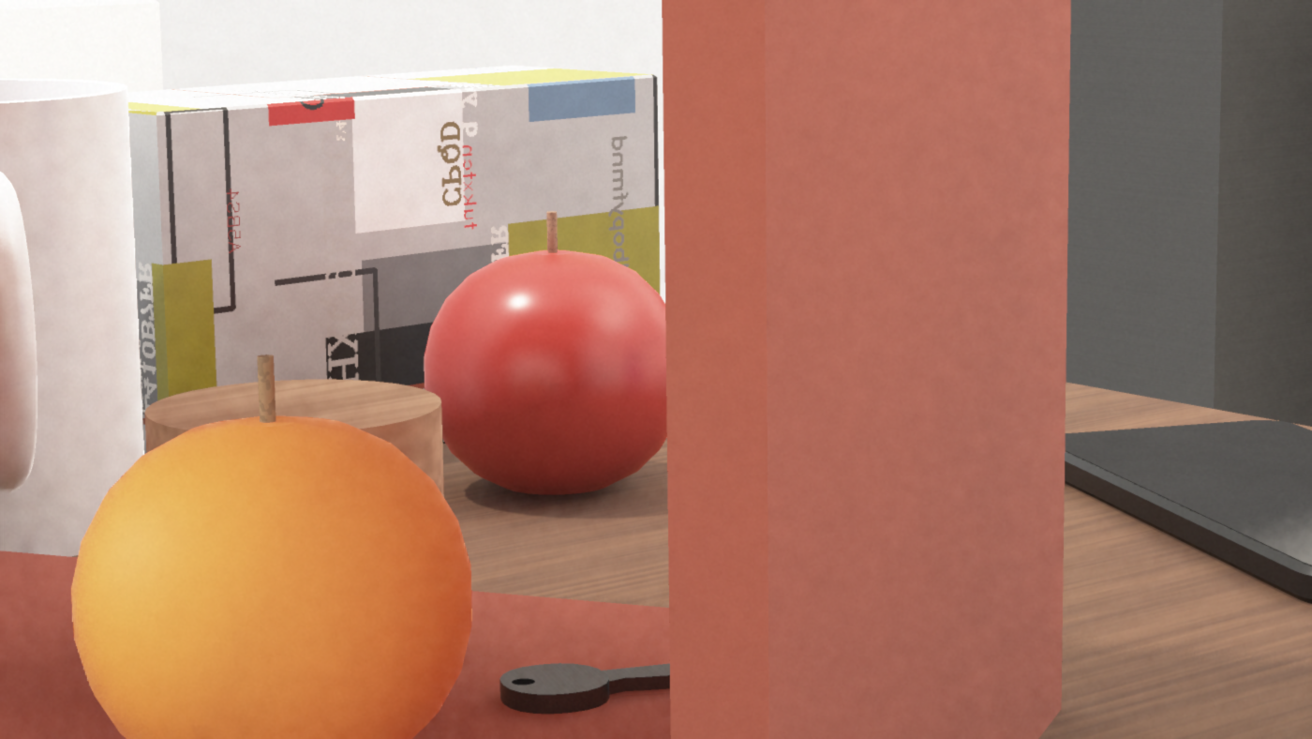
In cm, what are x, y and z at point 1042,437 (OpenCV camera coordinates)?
(6.7, 1.2, 47.7)

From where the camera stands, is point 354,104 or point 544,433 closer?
point 544,433

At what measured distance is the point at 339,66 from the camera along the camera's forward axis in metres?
3.695

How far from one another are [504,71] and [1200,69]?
5.161ft

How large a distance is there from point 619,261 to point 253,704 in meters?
0.398

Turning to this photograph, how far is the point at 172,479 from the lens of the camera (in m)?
0.406

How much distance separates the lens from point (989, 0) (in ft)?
1.397

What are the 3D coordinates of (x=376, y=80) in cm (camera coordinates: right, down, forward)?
(-7.9, -8.2, 77.8)

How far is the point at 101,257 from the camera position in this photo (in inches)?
24.76

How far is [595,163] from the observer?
77.4 centimetres

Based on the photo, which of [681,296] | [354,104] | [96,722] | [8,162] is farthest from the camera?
[354,104]

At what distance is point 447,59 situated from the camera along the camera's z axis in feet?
12.632

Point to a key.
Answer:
(574,686)

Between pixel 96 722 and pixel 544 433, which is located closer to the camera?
pixel 96 722

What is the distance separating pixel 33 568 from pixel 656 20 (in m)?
3.669

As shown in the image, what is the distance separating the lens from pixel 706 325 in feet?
1.092

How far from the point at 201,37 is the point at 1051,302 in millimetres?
3124

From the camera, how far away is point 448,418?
2.196 ft
